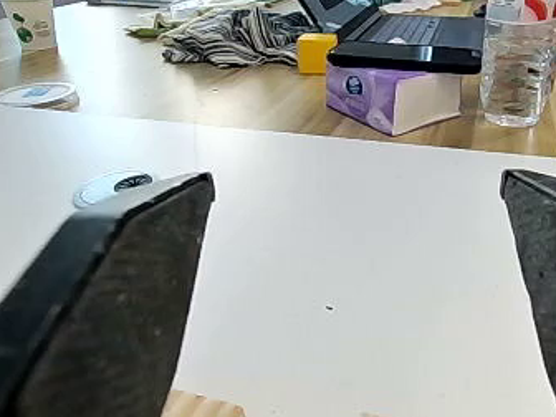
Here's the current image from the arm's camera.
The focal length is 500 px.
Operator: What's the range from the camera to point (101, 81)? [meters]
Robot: approx. 0.711 m
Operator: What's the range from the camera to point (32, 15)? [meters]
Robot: approx. 0.857 m
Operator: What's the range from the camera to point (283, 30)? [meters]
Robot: approx. 0.820 m
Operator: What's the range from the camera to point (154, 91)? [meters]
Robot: approx. 0.667 m
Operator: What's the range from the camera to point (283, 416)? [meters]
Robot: approx. 0.223 m
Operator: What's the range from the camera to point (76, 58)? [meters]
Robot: approx. 0.823 m
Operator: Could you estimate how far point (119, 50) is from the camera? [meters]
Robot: approx. 0.858 m
